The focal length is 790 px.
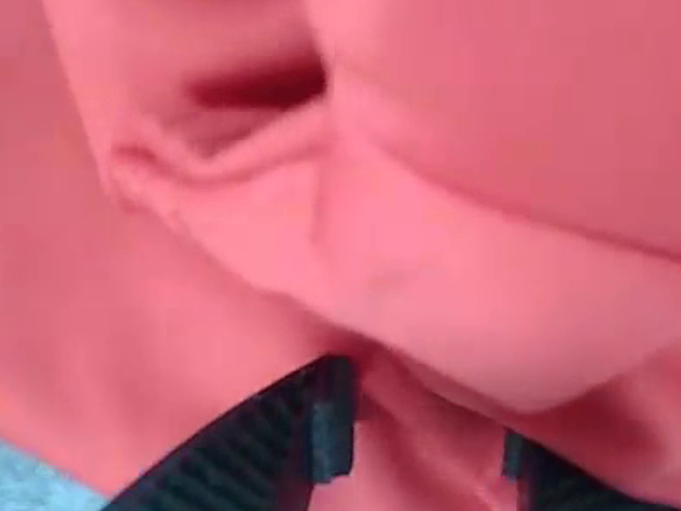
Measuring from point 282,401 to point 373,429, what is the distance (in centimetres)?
2.3

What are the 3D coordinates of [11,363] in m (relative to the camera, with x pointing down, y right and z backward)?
(0.018, -0.055, -0.138)

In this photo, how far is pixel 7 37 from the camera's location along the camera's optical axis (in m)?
0.126

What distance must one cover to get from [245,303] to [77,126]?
0.038 meters

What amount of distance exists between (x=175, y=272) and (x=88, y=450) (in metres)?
0.036

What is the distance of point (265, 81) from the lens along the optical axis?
11.7 cm

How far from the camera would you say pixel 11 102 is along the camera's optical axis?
0.129m

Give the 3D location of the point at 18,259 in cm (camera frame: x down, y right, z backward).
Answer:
(0.1, -5.2, -13.4)

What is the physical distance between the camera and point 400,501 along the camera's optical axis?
0.441 ft

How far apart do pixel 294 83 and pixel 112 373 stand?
60mm

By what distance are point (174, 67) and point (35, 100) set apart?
0.026 meters

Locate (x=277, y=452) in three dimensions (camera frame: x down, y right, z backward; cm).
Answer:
(2.6, -0.8, -10.6)

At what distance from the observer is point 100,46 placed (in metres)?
0.118

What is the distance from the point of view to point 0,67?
0.128 metres

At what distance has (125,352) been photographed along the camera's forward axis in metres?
0.138

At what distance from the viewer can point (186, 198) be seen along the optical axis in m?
0.122

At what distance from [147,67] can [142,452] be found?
6.7 centimetres

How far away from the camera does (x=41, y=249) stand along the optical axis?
5.29 inches
